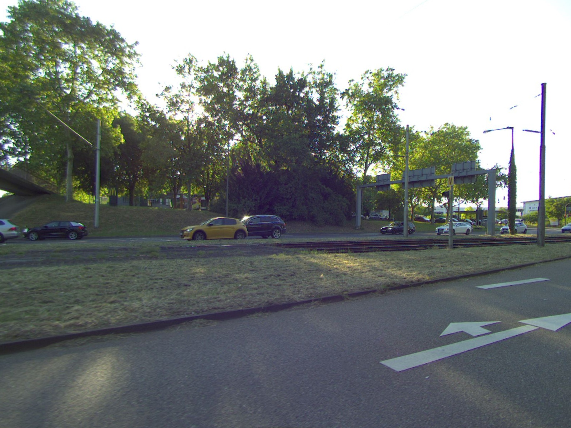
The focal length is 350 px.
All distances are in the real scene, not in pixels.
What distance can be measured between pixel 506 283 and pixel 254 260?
6.51 meters

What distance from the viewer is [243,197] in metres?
41.9

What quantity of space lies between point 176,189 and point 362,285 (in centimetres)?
5399

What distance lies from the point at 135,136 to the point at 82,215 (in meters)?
23.7

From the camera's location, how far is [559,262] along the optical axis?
1252cm

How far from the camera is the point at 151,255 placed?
36.4ft

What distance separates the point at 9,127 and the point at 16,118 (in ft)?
5.35

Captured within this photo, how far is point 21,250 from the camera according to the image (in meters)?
13.2

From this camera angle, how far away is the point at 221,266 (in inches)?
369

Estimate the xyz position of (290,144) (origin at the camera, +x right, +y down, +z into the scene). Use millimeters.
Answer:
(578, -7513, 39762)

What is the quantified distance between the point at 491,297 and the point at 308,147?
128 ft

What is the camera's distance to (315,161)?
57441mm

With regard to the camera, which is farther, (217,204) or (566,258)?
(217,204)

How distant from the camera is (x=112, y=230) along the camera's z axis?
33.0 m

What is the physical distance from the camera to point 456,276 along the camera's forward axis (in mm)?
8786

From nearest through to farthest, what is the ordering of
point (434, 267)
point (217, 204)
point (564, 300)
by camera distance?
point (564, 300) → point (434, 267) → point (217, 204)

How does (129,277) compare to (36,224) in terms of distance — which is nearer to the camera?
(129,277)

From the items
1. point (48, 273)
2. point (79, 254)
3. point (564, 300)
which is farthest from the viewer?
point (79, 254)

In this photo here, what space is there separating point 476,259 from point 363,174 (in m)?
40.6

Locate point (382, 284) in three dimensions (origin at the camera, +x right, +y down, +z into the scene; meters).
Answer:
(1.98, 1.40, 7.20)

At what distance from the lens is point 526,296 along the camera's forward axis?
22.9 feet

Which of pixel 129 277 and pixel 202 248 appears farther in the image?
pixel 202 248

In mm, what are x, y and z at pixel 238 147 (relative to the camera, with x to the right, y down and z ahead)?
(-6112, -8280, 45555)
